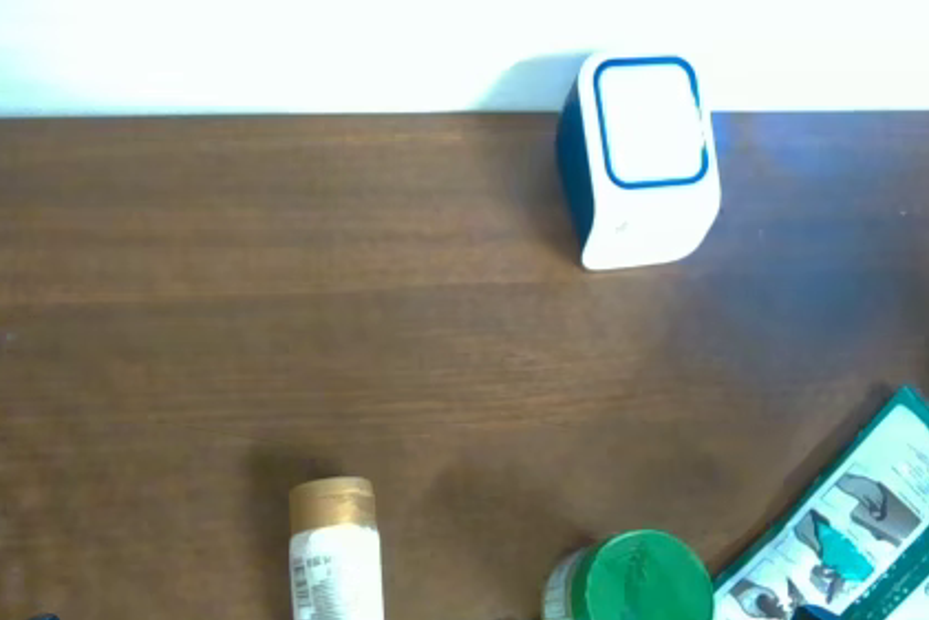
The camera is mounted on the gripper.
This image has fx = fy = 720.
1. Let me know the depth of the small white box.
around 46.2 cm
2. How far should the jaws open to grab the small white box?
around 10.4 cm
